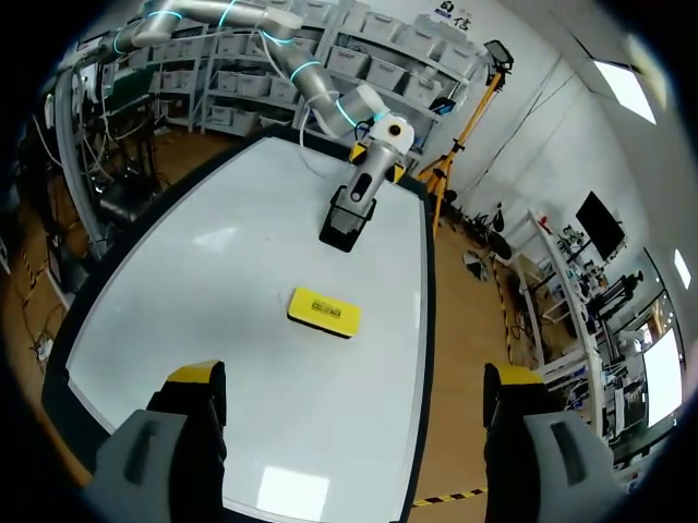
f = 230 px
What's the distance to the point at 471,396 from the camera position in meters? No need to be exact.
Depth: 1.2m.
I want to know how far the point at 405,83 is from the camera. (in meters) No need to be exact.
The camera is 1.4m from the point at 405,83.
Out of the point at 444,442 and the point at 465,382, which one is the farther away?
The point at 465,382 is the more distant one.
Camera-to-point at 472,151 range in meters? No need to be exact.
Roughly 2.1m.
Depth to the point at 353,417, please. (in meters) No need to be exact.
0.3m or so.
